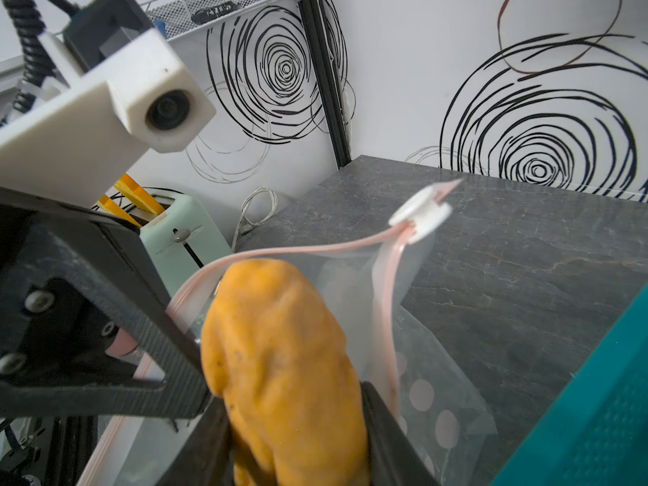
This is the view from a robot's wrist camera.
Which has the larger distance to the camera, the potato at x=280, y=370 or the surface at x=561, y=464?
surface at x=561, y=464
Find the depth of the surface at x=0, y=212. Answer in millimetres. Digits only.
71
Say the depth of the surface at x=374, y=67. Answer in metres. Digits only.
0.591
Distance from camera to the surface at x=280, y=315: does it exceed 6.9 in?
No
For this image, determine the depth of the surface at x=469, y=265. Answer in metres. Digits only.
0.380
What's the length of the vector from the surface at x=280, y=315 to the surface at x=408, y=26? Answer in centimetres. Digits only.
59.0
